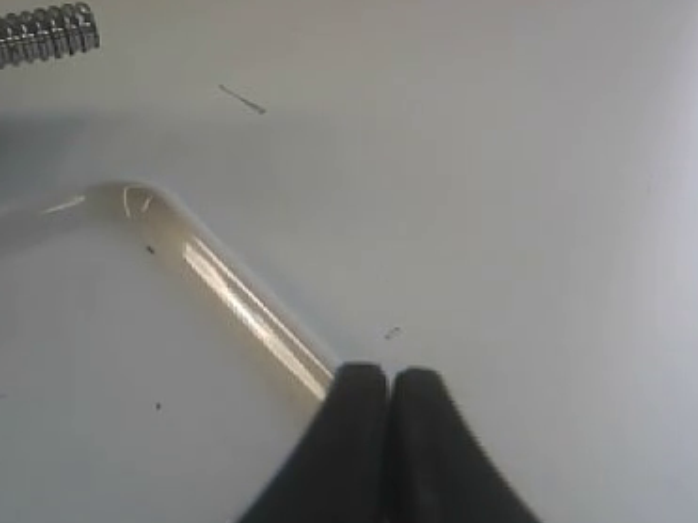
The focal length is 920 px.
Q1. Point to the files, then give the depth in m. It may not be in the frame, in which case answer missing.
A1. missing

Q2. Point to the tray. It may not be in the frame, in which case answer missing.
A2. <251, 305>

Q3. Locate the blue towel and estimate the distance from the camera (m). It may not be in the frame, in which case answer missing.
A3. missing

